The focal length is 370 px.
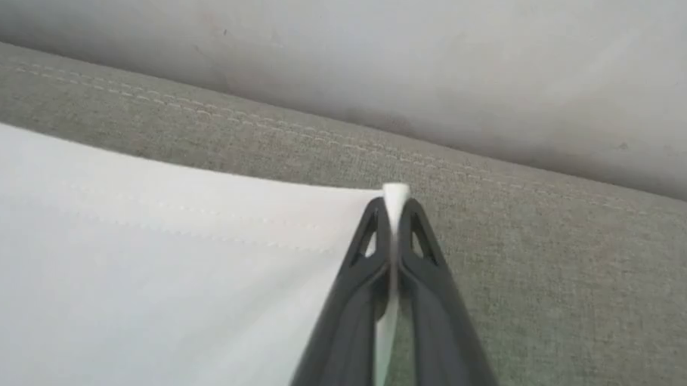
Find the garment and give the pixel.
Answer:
[102,268]

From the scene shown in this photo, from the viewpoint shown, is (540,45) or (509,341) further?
(540,45)

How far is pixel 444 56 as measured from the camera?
213 millimetres

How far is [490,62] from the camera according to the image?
208mm

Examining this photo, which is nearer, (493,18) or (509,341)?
(509,341)

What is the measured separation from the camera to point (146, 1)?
24.2 cm

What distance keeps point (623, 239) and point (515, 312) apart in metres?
0.066

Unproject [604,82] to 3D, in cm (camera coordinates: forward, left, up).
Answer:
(19.6, -15.2, 6.4)

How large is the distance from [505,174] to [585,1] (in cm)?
8.8

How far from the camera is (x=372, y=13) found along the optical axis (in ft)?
0.651

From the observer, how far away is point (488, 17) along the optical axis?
0.585 ft

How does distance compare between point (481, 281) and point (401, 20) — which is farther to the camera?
point (401, 20)

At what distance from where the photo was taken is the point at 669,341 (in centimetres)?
13.6

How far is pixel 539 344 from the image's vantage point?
0.136m

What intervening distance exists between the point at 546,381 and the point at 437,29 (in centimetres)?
17.3

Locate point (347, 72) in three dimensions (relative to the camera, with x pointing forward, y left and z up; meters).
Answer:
(0.252, -0.002, 0.082)

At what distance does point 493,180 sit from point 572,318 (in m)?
0.065

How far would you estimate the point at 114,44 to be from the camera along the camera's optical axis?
29.9cm
